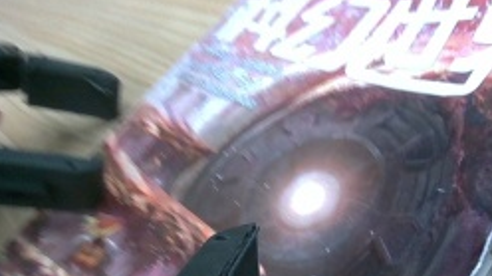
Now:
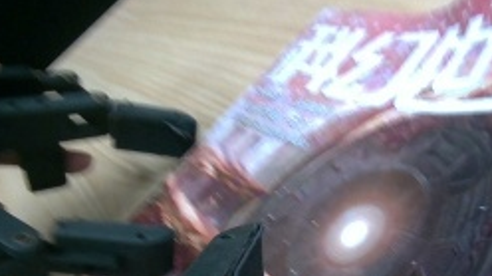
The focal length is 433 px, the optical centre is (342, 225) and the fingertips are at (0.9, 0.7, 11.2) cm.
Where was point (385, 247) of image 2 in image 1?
[341, 215]
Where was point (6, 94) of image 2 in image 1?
out of view
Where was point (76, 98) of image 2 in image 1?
out of view
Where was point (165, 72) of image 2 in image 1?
[98, 30]
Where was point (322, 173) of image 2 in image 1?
[272, 136]
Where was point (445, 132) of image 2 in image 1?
[398, 108]
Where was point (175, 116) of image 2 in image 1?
[95, 72]
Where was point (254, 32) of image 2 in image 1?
out of view
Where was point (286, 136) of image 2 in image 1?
[233, 95]
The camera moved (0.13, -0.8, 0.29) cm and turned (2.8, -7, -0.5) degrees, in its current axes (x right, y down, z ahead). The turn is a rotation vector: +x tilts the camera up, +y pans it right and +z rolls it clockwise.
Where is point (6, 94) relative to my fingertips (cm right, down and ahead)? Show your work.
Match in image 1: out of view, so can't triangulate
Depth by eye ~ 20.6 cm
Right of the camera ~ -16.2 cm
Down from the camera ~ -6.3 cm
From the fingertips = (right, down, depth) - fingertips = (-16.2, -6.3, 20.6) - (0.9, 0.7, 11.2) = (-17.1, -7.0, 9.4) cm
Would closing now pinch that exact spot? no
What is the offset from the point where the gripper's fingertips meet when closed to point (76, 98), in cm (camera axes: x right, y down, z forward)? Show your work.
Match in image 1: out of view, so can't triangulate
Depth by eye ~ 21.3 cm
Right of the camera = (x - centre x) * depth / focal length = (76 - 342) * 21.3 / 433 = -13.1 cm
Down from the camera = (y - centre y) * depth / focal length = (98 - 225) * 21.3 / 433 = -6.2 cm
From the fingertips = (right, down, depth) - fingertips = (-13.1, -6.2, 21.3) - (0.9, 0.7, 11.2) = (-14.0, -6.9, 10.1) cm
Would closing now pinch that exact spot? no
